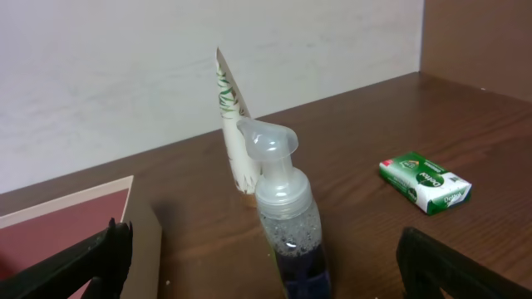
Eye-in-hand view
the soap box at <431, 186> camera distance = 29.9 cm.
sideways move to the soap box at <431, 186> = Right: 18.6 cm.
